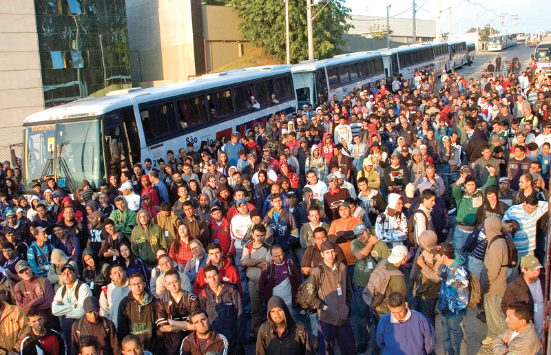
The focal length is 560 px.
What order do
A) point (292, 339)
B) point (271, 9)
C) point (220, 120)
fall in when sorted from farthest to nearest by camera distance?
point (271, 9), point (220, 120), point (292, 339)

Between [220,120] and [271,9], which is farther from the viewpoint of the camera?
[271,9]

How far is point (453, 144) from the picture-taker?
448 inches

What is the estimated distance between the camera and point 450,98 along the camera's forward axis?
1800 centimetres

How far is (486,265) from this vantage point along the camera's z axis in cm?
646

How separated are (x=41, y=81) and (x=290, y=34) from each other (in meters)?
17.9

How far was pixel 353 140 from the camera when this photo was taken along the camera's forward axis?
41.7 ft

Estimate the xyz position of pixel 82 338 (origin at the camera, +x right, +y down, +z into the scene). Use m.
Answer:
(-1.95, 1.63, 5.62)

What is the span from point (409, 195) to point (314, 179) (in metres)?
1.82

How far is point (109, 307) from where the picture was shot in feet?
21.2

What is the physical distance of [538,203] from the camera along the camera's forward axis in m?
7.40

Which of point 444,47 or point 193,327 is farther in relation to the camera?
point 444,47

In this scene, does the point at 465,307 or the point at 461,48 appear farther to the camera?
the point at 461,48

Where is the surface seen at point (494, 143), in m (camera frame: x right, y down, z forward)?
(4.37, -0.68, 11.15)

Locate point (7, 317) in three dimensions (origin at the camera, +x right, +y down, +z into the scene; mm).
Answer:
(-2969, 1551, 6172)

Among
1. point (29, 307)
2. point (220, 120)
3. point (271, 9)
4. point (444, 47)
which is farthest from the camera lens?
point (444, 47)

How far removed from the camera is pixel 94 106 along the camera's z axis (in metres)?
12.9

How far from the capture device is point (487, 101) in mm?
16156

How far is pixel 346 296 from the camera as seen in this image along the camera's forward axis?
6238mm

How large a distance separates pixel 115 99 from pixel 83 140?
5.05ft

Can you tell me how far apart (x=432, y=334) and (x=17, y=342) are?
442 cm

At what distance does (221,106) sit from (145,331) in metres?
12.5

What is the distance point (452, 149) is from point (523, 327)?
658 cm
